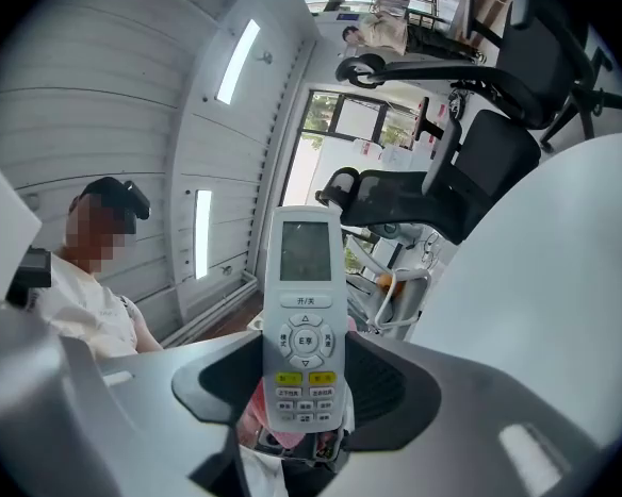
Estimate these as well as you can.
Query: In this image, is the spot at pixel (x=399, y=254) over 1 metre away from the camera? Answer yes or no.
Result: Yes.
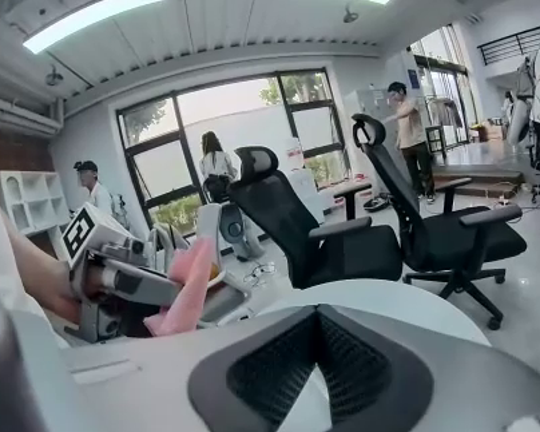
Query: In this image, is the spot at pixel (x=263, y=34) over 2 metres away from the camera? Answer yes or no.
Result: Yes.
